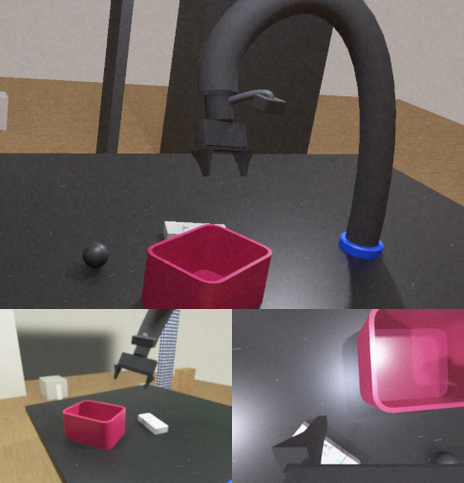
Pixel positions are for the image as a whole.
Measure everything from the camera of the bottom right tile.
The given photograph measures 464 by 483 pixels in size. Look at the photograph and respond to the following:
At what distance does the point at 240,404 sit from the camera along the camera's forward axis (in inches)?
10.83

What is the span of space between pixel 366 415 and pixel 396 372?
0.307 feet

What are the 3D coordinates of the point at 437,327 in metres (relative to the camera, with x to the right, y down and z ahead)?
(0.162, -0.124, 0.295)

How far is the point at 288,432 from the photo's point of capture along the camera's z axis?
0.286 meters

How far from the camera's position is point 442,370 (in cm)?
30.7

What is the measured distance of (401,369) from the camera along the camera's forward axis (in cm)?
29.8

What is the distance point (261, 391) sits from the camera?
278 millimetres

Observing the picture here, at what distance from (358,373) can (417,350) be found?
0.381ft

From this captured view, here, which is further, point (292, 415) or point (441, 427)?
point (441, 427)

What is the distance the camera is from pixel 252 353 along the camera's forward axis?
0.895 ft

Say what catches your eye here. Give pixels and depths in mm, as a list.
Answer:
- bin (427, 355): 302 mm

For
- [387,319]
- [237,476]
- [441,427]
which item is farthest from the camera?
[441,427]

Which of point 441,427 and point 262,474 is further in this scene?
point 441,427

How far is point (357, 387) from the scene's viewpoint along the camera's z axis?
294mm

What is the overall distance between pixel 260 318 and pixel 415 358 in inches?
10.51

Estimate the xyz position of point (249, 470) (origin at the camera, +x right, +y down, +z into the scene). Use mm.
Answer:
(-161, 123, 282)

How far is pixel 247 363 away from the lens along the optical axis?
273mm

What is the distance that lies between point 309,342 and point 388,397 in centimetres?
16.6
